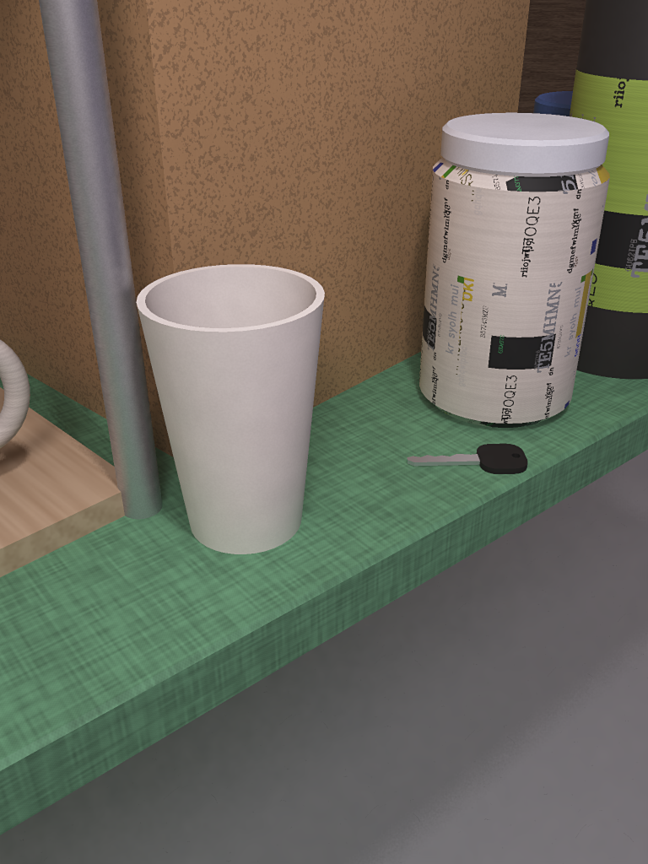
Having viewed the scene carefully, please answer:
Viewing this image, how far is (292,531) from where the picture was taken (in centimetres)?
32.9

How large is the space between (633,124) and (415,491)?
0.211m

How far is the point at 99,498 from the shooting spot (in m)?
0.333

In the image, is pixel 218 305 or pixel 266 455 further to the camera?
pixel 218 305

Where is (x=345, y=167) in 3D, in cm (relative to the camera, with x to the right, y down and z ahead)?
(1.0, -12.6, 38.1)

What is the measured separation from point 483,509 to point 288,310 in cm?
12.4

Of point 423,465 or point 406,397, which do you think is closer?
point 423,465

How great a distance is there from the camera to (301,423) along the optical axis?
0.984ft

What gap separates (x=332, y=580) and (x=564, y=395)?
171 mm

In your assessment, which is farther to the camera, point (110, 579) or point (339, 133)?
point (339, 133)

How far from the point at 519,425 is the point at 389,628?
80.1 cm

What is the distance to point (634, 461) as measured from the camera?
1.531 metres

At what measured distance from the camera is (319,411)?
0.422 metres

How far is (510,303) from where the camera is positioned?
0.367m

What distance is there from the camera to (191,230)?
32.5 centimetres

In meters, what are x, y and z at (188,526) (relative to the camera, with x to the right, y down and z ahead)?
(-0.057, 0.040, 0.336)

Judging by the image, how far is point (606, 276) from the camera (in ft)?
1.411
